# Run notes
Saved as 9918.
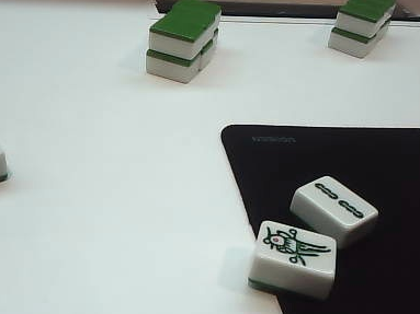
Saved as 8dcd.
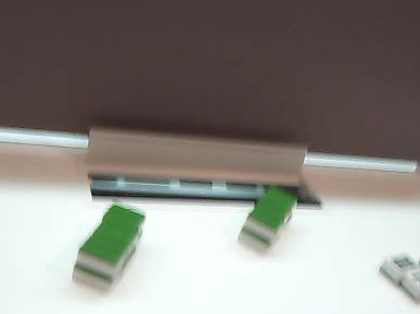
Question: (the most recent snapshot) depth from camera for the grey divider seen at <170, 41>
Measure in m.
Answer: 0.705 metres.

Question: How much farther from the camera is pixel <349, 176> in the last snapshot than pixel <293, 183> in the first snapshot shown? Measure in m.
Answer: 0.591 metres.

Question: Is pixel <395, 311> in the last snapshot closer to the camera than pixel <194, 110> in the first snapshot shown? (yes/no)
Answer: No.

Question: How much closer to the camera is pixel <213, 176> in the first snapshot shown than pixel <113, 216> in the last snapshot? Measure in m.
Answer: 0.220 metres.

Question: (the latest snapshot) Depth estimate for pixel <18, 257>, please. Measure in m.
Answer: 0.541 metres.

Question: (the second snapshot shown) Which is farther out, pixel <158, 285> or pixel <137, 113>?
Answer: Pixel <137, 113>.

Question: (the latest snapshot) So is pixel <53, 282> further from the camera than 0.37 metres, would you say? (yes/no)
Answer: Yes.

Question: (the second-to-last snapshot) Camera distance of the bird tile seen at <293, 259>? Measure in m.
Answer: 0.262 metres.

